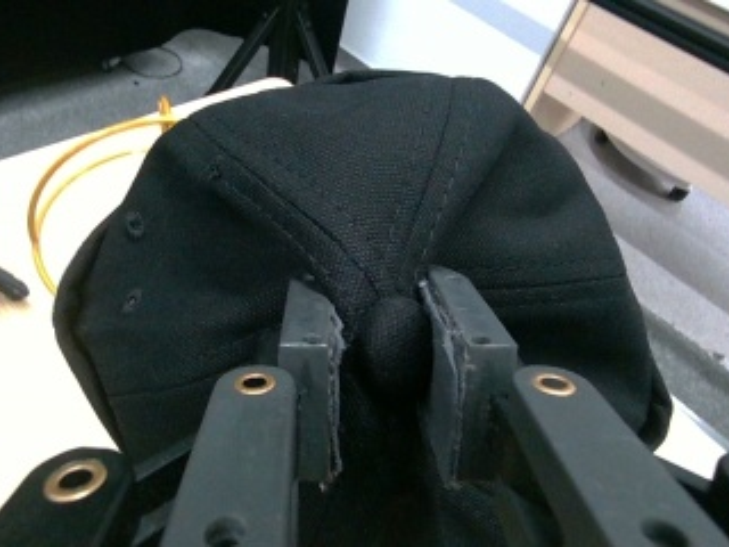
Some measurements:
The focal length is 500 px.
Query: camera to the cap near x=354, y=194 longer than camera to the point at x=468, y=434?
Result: yes
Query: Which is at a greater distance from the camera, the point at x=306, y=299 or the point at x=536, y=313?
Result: the point at x=536, y=313
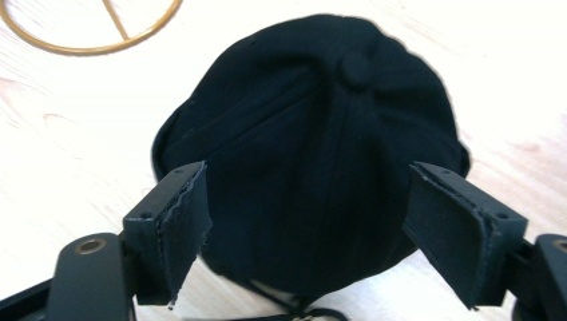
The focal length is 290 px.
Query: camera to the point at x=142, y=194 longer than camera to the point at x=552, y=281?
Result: yes
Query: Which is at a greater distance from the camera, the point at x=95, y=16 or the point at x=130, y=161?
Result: the point at x=95, y=16
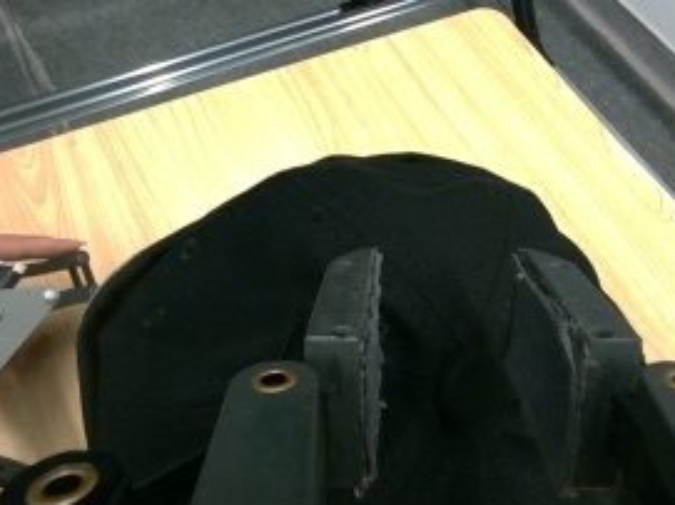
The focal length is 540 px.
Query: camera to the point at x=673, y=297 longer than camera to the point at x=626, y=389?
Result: yes
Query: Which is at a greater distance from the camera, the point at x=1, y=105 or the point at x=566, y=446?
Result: the point at x=1, y=105
